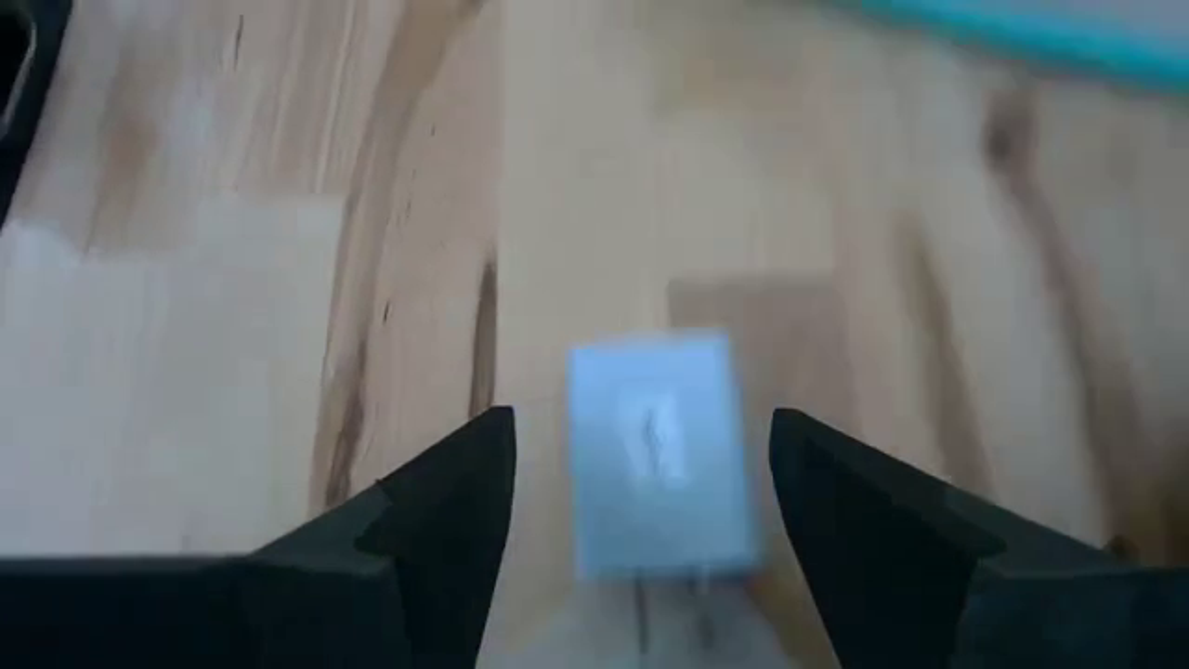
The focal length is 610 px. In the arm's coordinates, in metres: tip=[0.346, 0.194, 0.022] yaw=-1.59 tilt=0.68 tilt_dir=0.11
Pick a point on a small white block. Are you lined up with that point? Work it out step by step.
Small white block: at (654, 452)
Spot straight below the gripper: (651, 448)
Offset right in the picture ≈ 0.001 m
Offset up in the picture ≈ -0.001 m
Picture right, in the arm's axes = (cos(yaw), sin(yaw)) = (cos(-1.59), sin(-1.59)) = (-0.019, -1.000)
Picture up, in the arm's axes = (-sin(yaw), cos(yaw)) = (1.000, -0.019)
Move = offset right * picture right + offset up * picture up = 0.001 * (-0.019, -1.000) + (-0.001) * (1.000, -0.019) = (-0.001, -0.001) m
Goal = tip + move = (0.346, 0.194) + (-0.001, -0.001) = (0.345, 0.193) m
Distance to move = sqrt((-0.001)^2 + (-0.001)^2) = 0.001 m
Lined up (within 0.02 m)? 0.001 < 0.02, so yes
